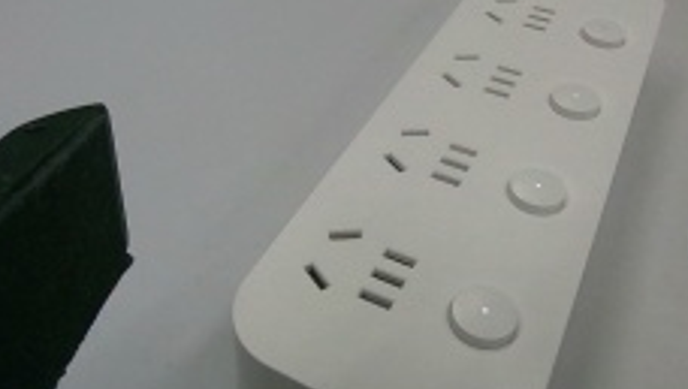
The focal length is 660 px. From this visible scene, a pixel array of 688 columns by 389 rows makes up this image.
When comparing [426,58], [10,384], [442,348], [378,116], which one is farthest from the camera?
[426,58]

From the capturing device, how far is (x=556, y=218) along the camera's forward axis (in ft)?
0.532

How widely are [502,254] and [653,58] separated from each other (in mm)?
159

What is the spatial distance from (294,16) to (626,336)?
191 mm

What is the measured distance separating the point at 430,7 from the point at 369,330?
19.4cm

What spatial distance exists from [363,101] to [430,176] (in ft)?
0.263

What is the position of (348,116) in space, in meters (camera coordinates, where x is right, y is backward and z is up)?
(0.002, -0.238, 0.029)

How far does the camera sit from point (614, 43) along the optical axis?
0.704 feet

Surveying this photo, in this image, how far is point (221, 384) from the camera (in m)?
0.165

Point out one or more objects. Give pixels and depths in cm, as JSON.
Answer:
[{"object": "power strip", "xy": [463, 242], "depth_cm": 15.6}]

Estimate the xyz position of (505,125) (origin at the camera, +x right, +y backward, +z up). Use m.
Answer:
(0.047, -0.187, 0.020)

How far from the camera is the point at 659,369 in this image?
0.544 ft

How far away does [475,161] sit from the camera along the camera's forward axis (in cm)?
17.6

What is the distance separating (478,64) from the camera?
0.208 m

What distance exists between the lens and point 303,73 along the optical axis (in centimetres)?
25.8

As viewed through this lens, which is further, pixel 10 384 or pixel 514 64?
pixel 514 64

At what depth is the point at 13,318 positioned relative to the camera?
7.1 cm

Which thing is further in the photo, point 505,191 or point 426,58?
point 426,58
